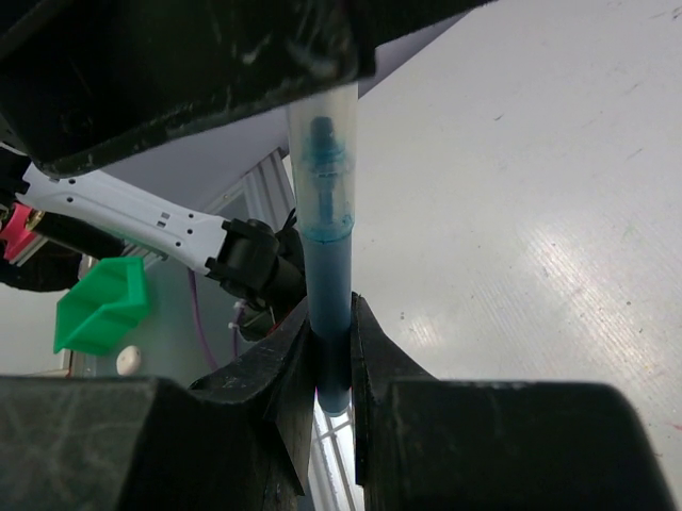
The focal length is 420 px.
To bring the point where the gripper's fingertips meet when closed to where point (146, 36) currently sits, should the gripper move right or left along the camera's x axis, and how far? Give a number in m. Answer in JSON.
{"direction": "left", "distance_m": 0.024}

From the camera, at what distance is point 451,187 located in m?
0.531

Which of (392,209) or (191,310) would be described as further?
(191,310)

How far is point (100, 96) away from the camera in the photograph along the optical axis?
8.4 centimetres

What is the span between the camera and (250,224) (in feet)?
1.664

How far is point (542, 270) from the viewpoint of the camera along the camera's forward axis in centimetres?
42.7

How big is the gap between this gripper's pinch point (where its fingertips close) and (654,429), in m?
0.328

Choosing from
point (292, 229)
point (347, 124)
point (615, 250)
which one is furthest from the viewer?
point (292, 229)

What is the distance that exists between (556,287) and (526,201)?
0.108m

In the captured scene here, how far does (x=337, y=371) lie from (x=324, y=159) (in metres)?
0.068

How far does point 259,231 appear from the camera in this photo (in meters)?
0.497

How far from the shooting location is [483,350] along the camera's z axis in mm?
425

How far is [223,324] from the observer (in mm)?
653

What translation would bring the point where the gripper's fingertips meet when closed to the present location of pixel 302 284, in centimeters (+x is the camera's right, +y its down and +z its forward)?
(-5.9, 2.4, 42.2)

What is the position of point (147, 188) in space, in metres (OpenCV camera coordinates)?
(-0.363, -0.116, 0.748)

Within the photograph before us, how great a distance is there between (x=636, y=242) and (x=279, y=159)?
0.562 metres

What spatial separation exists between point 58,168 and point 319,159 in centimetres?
5.8

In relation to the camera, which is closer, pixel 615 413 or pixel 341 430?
pixel 615 413

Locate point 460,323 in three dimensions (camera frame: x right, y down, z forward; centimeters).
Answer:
(12.0, 7.5, 45.0)

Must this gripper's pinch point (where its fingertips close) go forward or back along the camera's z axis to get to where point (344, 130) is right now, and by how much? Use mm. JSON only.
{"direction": "back", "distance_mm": 79}

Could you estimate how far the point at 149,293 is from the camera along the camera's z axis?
802 millimetres

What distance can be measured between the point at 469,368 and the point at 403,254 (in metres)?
0.164

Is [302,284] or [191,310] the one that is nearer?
[302,284]

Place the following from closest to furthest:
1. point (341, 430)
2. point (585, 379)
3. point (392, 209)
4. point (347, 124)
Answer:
point (347, 124)
point (585, 379)
point (341, 430)
point (392, 209)

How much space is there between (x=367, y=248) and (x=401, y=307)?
10.3cm

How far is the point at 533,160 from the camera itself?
0.484m

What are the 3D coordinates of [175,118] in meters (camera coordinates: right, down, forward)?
(-0.026, -0.020, 0.063)
